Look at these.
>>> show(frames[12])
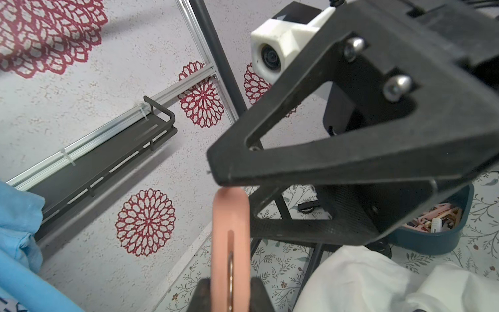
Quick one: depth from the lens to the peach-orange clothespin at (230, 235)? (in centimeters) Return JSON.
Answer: {"result_cm": 7.7}
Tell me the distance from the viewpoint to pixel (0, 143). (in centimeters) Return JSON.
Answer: {"result_cm": 36.9}
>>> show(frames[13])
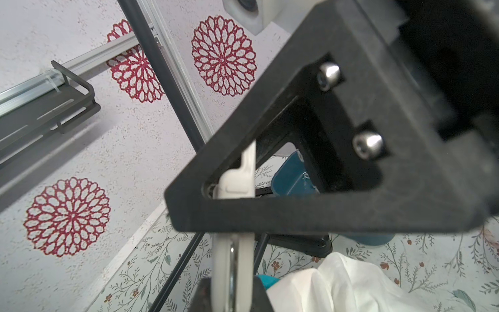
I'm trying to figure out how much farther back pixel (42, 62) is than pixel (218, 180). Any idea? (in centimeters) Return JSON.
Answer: {"result_cm": 35.9}
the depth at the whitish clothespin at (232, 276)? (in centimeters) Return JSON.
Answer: {"result_cm": 7.1}
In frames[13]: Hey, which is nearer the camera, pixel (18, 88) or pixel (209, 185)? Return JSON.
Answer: {"result": "pixel (209, 185)"}
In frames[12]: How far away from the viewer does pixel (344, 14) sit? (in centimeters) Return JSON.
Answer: {"result_cm": 8.5}
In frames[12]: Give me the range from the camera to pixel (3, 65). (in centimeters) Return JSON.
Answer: {"result_cm": 37.9}
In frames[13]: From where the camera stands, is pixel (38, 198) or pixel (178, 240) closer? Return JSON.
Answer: {"result": "pixel (38, 198)"}
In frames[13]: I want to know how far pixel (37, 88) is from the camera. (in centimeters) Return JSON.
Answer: {"result_cm": 40.7}
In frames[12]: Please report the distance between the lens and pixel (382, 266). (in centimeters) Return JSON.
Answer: {"result_cm": 32.1}
